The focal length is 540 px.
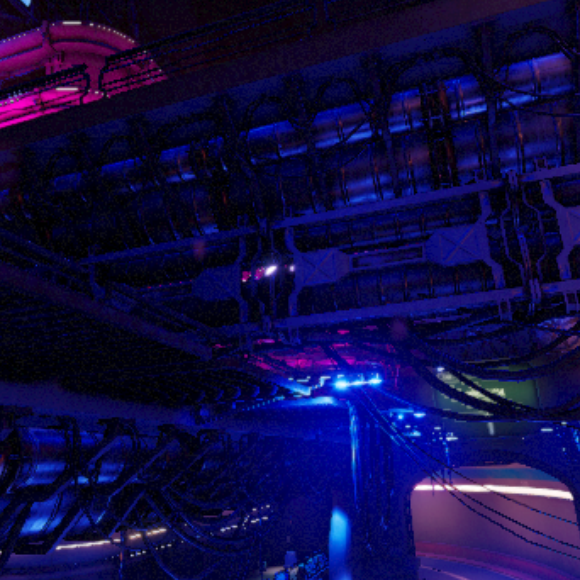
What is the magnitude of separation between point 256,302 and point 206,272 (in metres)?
1.31

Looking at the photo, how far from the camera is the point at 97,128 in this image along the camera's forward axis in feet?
38.2

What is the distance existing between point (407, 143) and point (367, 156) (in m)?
0.88

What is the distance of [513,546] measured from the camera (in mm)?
59638

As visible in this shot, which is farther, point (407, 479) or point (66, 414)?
point (407, 479)

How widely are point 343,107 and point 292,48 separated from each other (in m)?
1.52

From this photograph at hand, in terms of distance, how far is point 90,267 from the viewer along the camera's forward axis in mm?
12956

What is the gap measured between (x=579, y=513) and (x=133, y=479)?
144ft

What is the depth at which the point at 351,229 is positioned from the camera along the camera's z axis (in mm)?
11466

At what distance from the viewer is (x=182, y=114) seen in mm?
11462

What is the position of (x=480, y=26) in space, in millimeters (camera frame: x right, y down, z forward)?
(3293, -4560, 9349)

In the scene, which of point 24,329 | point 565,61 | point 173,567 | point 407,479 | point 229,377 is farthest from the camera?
point 407,479

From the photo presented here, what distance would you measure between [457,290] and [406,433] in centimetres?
1237

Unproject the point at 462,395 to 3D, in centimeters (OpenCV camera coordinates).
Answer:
(324, 199, 1029)

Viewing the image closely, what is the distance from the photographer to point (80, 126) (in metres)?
11.7

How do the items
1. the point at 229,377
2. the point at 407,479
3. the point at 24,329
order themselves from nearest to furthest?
the point at 24,329, the point at 229,377, the point at 407,479

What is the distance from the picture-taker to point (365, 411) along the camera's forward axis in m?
11.7

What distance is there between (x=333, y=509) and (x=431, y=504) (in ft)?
128

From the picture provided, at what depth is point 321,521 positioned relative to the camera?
4308 cm

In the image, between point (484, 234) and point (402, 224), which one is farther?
point (402, 224)

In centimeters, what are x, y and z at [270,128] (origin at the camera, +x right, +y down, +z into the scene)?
(-41, -342, 1138)

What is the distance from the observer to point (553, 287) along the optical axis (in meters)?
9.47

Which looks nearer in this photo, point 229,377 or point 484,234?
point 229,377
